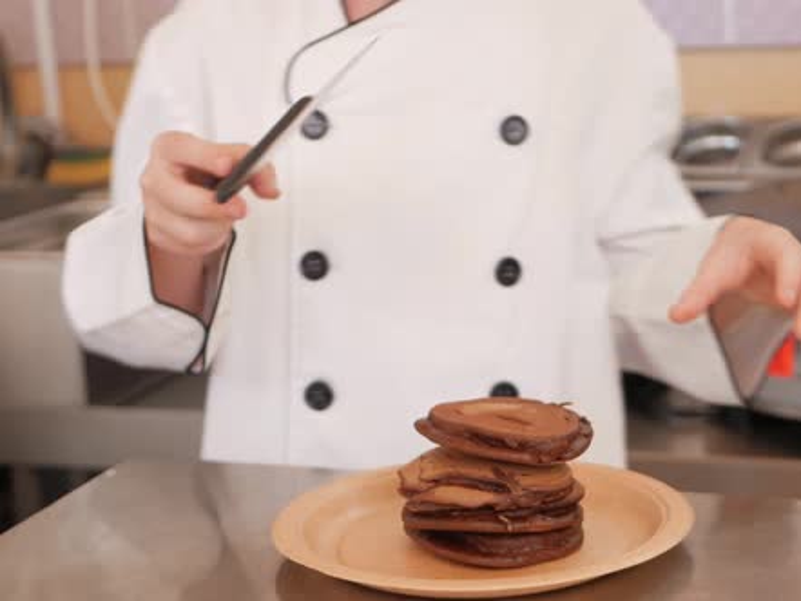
[request] Could you tell me the width of the stack of chocolate pancakes?
[reply] 0.11 metres
[request] What is the maximum extent of the chocolate pancake at (490,500)?
[reply] 0.11 metres
[request] The stack of chocolate pancakes or the chef jacket sleeve at (122,232), farther from camera?
[reply] the chef jacket sleeve
